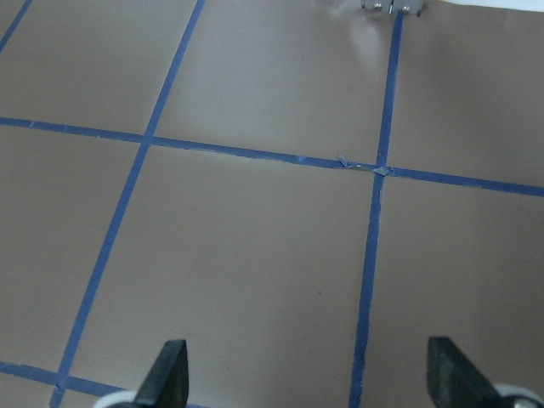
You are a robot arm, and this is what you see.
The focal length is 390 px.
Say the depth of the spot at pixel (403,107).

I'd say 0.414 metres.

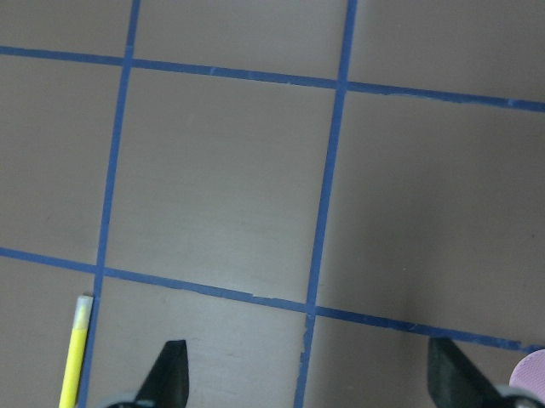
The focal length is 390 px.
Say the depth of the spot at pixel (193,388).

I'd say 0.432 metres.

